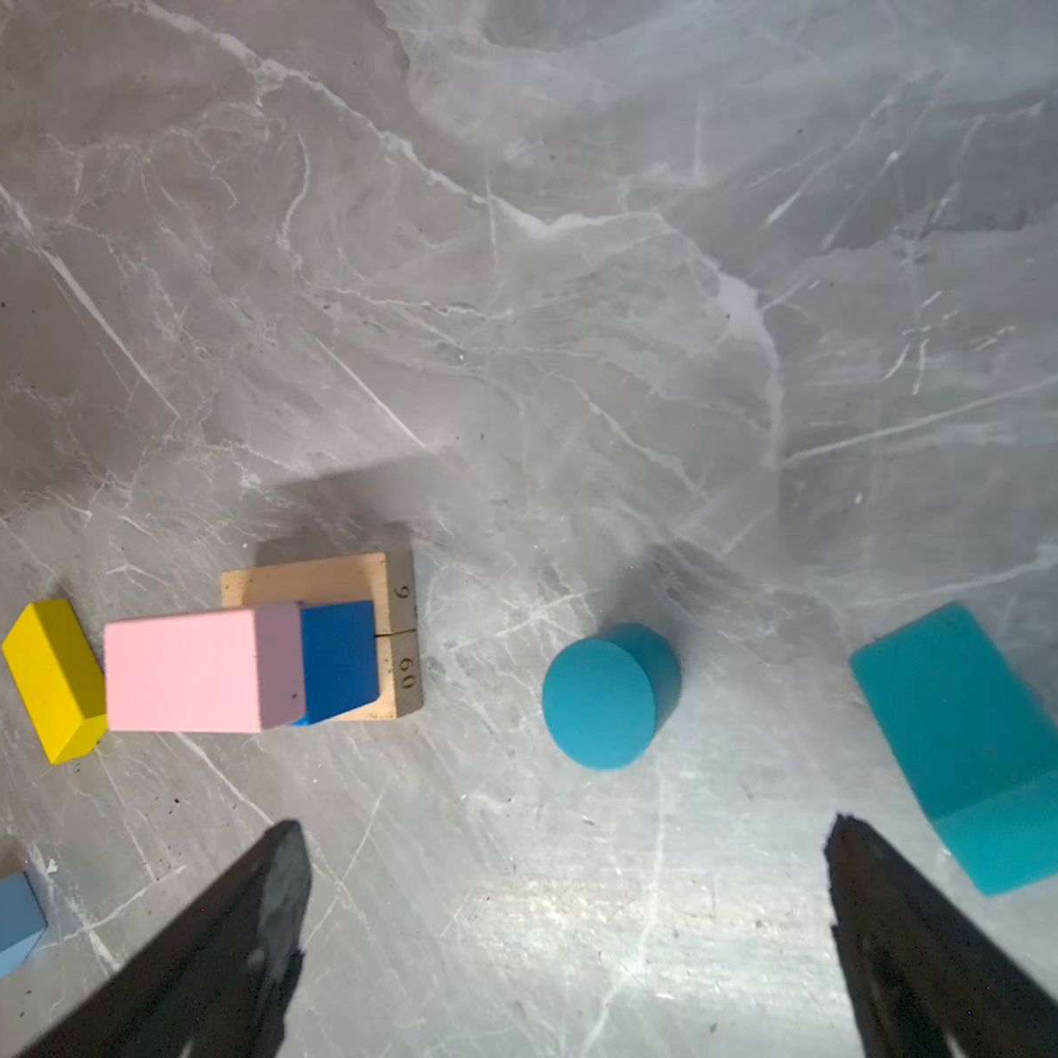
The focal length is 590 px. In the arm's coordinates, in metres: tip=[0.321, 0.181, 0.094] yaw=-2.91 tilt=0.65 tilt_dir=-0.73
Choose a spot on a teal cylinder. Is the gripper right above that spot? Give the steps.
Teal cylinder: pixel (604, 701)
Where the gripper would land: (647, 753)
Offset right in the image ≈ -0.010 m
Offset up in the image ≈ 0.010 m
Image right, in the arm's axes = (cos(yaw), sin(yaw)) = (cos(-2.91), sin(-2.91)) = (-0.973, -0.230)
Image up, in the arm's axes = (-sin(yaw), cos(yaw)) = (0.230, -0.973)
Move = offset right × image right + offset up × image up = -0.010 × (-0.973, -0.230) + 0.010 × (0.230, -0.973) = (0.012, -0.007) m
Target = tip + move = (0.321, 0.181) + (0.012, -0.007) = (0.333, 0.174) m
Distance to move = √(0.012² + (-0.007)²) = 0.014 m
Lined up (within 0.02 m)? 0.014 < 0.02, so yes
